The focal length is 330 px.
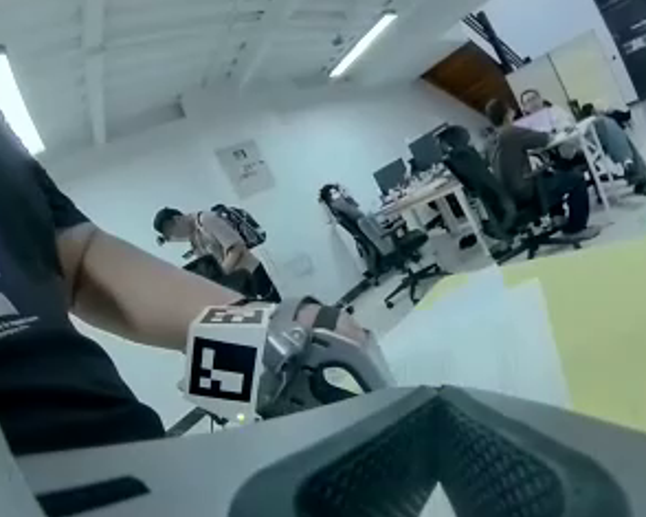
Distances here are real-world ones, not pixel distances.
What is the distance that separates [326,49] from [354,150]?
1420mm

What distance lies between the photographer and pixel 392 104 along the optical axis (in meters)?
4.97

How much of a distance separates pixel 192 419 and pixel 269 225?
210.4cm

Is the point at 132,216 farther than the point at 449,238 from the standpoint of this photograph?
No

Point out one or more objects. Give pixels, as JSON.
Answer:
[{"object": "book", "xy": [466, 326]}]

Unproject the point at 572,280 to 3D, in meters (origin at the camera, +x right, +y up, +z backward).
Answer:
(0.393, -0.044, -0.430)

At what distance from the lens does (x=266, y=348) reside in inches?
11.51

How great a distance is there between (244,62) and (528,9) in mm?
5341

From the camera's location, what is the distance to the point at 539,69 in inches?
166.27

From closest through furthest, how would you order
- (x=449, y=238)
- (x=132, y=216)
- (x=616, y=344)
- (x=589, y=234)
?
(x=616, y=344) < (x=589, y=234) < (x=132, y=216) < (x=449, y=238)

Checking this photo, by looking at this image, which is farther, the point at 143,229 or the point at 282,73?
the point at 282,73

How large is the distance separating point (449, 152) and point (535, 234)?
0.90 metres

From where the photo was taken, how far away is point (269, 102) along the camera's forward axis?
405.4 cm

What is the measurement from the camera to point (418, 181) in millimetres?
3497

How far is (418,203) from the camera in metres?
2.98

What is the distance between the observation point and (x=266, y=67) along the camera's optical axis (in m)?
3.86

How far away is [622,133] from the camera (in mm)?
1682

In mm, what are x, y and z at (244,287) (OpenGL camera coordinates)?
(-455, -166, -2014)
